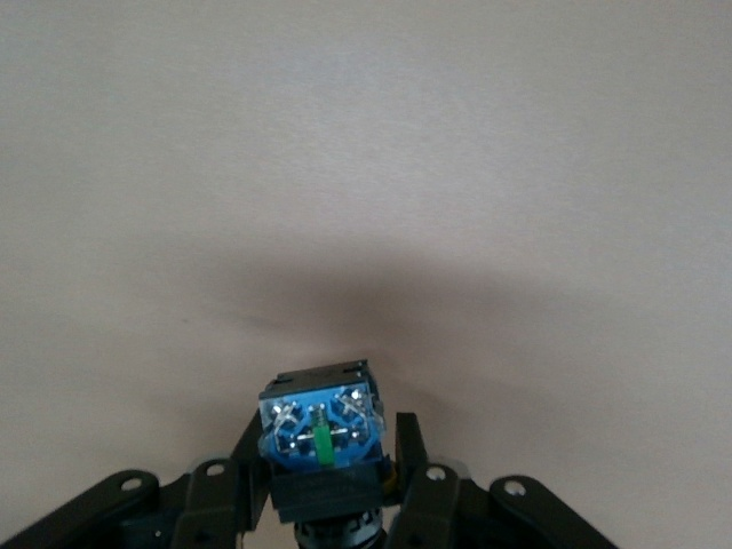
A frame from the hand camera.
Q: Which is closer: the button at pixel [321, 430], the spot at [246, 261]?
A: button at pixel [321, 430]
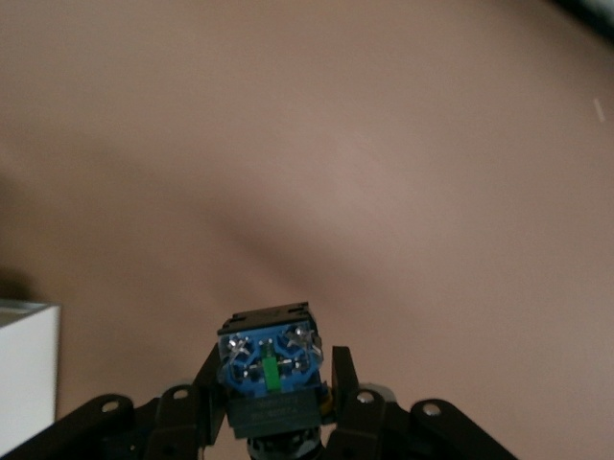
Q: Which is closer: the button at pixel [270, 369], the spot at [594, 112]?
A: button at pixel [270, 369]
